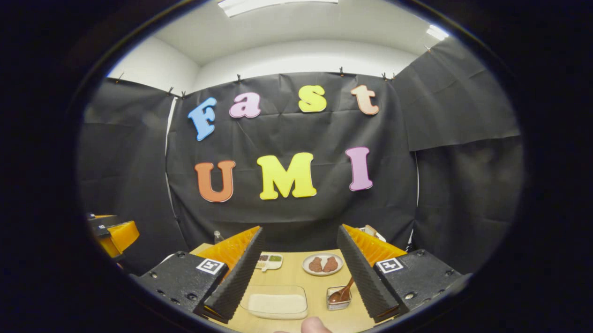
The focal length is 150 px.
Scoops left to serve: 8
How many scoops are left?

There are 8 scoops left to serve.

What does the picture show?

A fisheye view past two gripper fingers shows a table with food dishes in front of a black curtain with colorful letters on it.

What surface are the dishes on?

They are on a light wood-colored tabletop.

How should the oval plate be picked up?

Grip it by the rim and keep it level so the food doesn't slide off.

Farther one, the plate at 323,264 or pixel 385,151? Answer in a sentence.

When the plate at 323,264 and pixel 385,151 are compared by camera distance, the farther is pixel 385,151.

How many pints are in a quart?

Two pints

